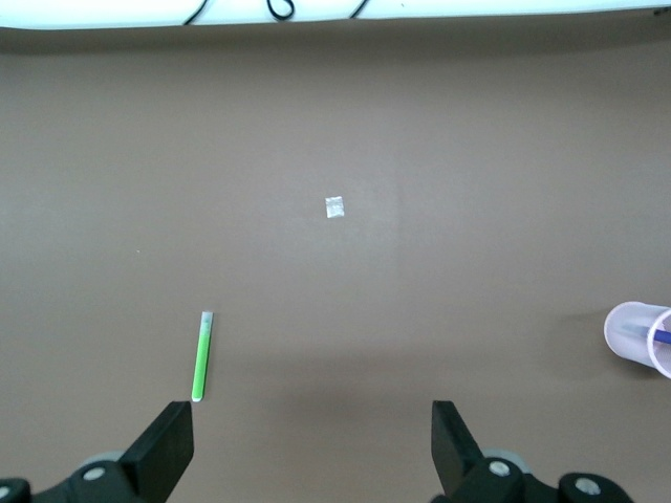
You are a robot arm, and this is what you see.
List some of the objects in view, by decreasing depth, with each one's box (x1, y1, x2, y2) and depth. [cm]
green marker pen: [192, 311, 213, 402]; 60.1 cm
small white tape piece: [325, 196, 345, 218]; 59.6 cm
clear plastic cup: [604, 302, 671, 378]; 51.4 cm

